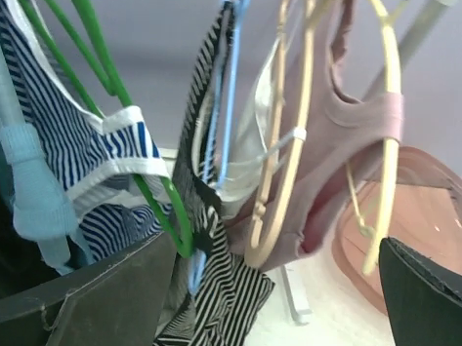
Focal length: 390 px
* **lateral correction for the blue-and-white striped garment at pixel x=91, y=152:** Left.
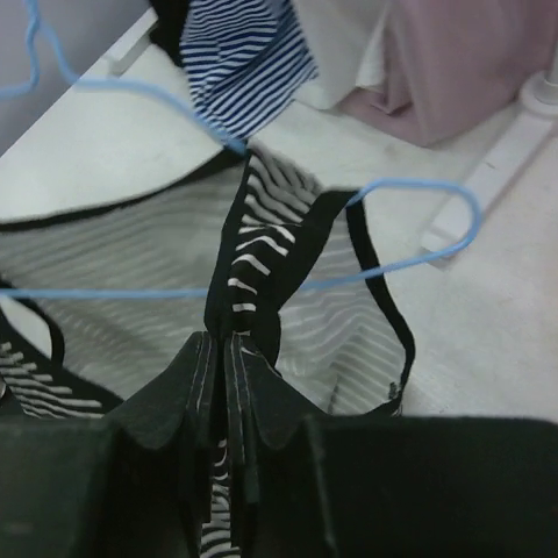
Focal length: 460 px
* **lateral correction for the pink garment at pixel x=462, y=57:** Right.
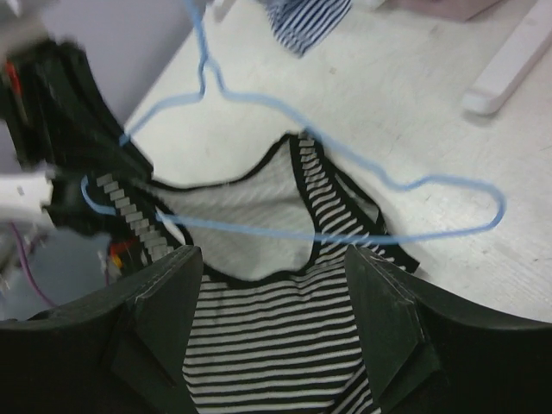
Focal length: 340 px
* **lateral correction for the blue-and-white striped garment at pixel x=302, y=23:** Right.
